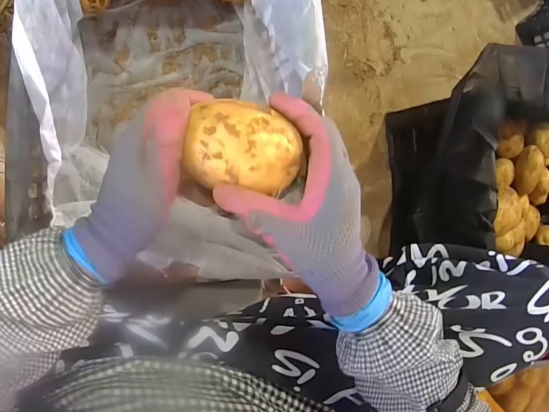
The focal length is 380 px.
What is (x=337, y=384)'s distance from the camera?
1.211 feet

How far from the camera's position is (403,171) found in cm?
74.0

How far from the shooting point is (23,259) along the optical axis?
0.730 ft

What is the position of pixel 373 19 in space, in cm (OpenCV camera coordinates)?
(24.5, -40.5, 77.1)

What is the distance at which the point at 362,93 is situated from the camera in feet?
2.479

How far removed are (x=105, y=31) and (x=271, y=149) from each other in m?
0.506

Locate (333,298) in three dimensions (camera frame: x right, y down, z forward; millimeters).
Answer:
(48, 71, 287)

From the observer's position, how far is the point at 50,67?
37.0 cm

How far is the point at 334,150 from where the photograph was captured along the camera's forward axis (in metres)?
0.262

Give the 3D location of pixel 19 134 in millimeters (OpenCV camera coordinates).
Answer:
(-258, -74, 322)

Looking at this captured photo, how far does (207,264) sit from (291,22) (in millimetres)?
288

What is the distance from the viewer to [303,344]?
37.3cm

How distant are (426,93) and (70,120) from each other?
0.741 meters

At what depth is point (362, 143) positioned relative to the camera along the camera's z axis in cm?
75.7

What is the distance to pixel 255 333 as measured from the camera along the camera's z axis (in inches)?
15.10
